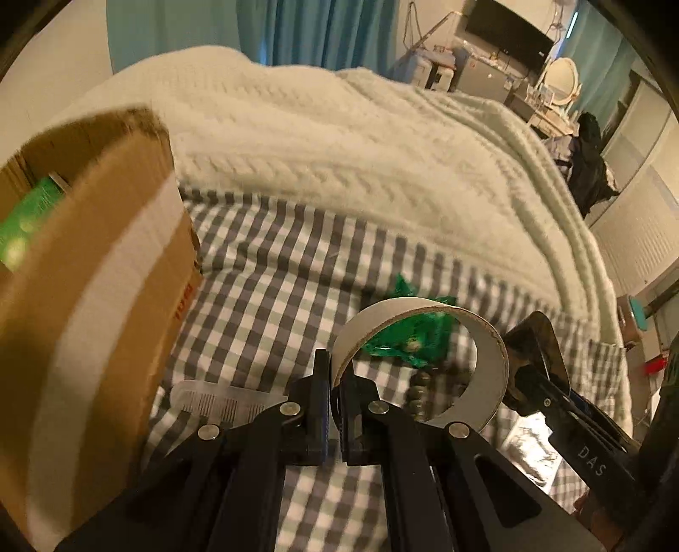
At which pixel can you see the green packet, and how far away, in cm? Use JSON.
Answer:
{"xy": [408, 340], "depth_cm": 18.8}

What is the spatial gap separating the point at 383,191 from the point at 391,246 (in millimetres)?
56

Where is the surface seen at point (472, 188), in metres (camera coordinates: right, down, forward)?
(0.191, -0.137, 0.294)

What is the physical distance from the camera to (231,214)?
0.731 ft

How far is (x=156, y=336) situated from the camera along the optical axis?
12.6 cm

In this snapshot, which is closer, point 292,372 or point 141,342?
point 141,342

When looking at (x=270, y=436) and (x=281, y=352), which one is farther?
(x=281, y=352)

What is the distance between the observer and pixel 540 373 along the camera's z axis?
0.12 metres

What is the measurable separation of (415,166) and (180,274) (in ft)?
0.89

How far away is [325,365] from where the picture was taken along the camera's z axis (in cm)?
10.6

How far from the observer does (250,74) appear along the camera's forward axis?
35.1cm

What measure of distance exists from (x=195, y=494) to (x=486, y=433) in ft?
0.74

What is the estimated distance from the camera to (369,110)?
14.02 inches

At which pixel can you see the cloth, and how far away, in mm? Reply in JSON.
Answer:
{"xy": [272, 289], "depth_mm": 198}

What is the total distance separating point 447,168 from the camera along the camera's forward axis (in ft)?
1.02

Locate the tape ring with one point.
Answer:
(425, 365)

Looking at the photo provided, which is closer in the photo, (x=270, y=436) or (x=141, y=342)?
(x=270, y=436)

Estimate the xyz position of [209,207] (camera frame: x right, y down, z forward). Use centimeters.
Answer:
(-11.5, -8.0, 22.4)

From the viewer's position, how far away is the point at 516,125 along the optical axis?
0.35m

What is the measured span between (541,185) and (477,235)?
0.917 ft
